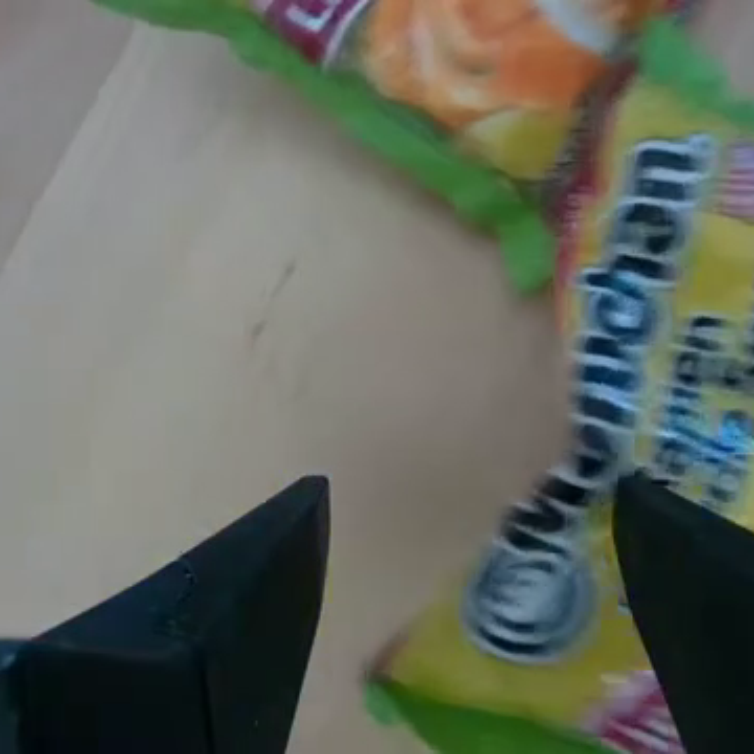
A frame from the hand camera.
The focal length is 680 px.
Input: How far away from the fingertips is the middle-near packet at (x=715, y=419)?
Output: 0.046m
